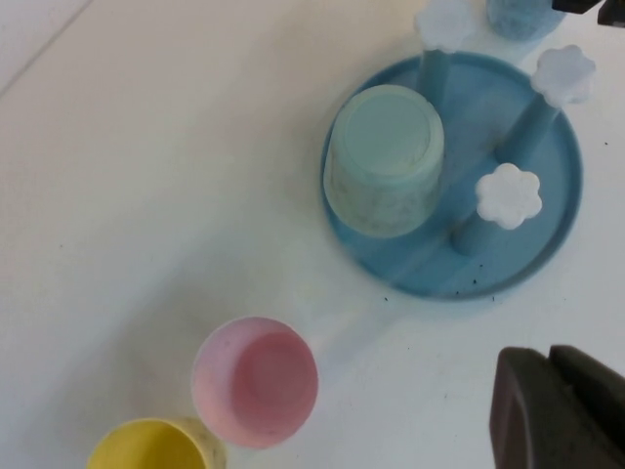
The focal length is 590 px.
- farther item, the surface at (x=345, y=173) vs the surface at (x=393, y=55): The surface at (x=393, y=55)
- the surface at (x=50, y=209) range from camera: 48.3 centimetres
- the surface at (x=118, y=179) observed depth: 48.2 centimetres
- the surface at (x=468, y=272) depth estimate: 43.6 centimetres
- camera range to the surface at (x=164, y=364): 44.9 centimetres
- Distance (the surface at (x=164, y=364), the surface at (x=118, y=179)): 15.5 centimetres
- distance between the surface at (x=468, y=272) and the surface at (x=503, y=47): 18.3 centimetres
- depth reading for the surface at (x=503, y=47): 47.0 centimetres
